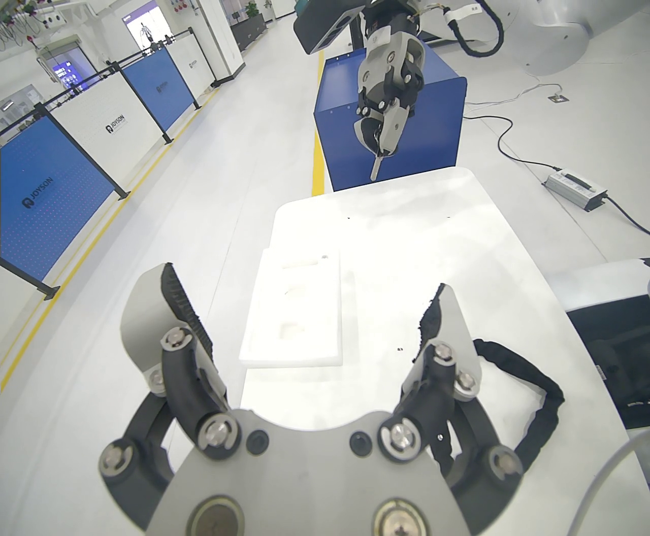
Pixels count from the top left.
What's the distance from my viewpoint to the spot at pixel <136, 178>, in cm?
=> 329.1 centimeters
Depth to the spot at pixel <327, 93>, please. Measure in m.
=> 0.786 meters
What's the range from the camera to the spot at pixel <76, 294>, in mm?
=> 1998 millimeters
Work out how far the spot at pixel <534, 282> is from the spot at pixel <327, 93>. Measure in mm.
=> 797 millimeters
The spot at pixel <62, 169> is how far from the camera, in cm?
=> 241.8 centimeters
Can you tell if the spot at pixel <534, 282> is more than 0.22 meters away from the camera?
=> yes
